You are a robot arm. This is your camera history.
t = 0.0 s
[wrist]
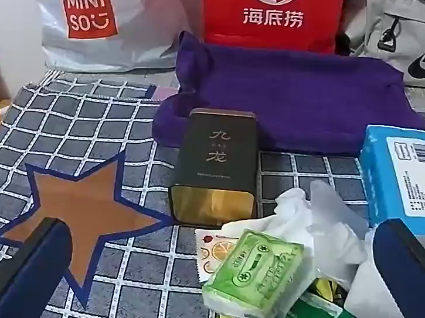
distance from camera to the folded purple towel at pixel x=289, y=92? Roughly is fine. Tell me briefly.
About 55 centimeters from the camera.
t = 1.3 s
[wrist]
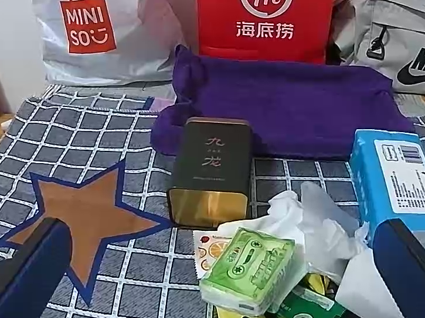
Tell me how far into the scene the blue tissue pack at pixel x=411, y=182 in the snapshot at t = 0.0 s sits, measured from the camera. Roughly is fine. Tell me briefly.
Looks like 33 centimeters.
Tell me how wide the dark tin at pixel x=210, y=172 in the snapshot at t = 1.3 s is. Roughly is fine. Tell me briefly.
Something like 8 centimeters.
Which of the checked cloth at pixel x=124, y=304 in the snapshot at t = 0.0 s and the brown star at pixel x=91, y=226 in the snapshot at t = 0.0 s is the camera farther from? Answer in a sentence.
The brown star is the farther one.
